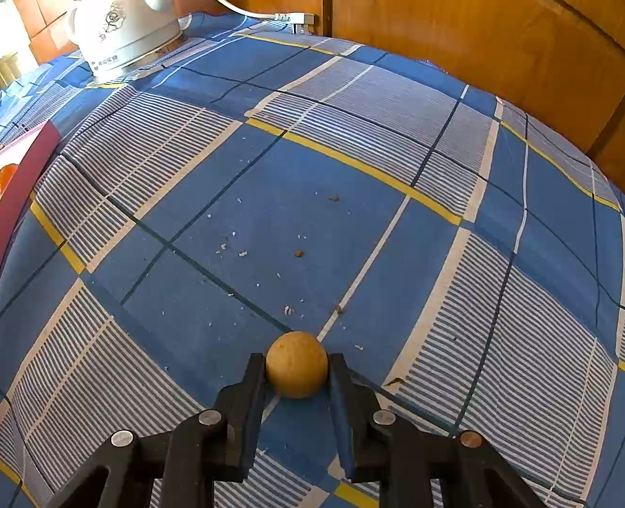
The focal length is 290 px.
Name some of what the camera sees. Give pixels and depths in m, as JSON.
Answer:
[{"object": "blue plaid table", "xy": [253, 199], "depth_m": 0.166}, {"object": "small tan round fruit", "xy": [298, 363], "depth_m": 0.104}]

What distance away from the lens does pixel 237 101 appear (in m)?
0.216

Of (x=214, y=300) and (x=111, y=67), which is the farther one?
(x=111, y=67)

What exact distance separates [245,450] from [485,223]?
175 millimetres

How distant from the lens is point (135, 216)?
6.26 inches

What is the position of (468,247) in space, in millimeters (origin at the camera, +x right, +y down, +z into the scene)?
(90, -6, 152)

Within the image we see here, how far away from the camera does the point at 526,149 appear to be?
0.675ft

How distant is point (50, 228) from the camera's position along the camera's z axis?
0.147 m

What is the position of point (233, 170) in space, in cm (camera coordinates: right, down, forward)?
(-5.0, -5.4, 17.7)

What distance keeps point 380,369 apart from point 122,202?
0.611 ft

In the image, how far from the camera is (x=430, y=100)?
0.226 metres

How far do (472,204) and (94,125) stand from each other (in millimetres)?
319

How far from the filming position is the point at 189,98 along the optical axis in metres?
0.220

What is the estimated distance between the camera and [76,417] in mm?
96

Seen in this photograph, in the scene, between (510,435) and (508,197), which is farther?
(508,197)

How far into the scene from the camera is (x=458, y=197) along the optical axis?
0.169 m

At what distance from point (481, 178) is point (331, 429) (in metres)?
0.186

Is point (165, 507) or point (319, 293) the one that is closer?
point (165, 507)
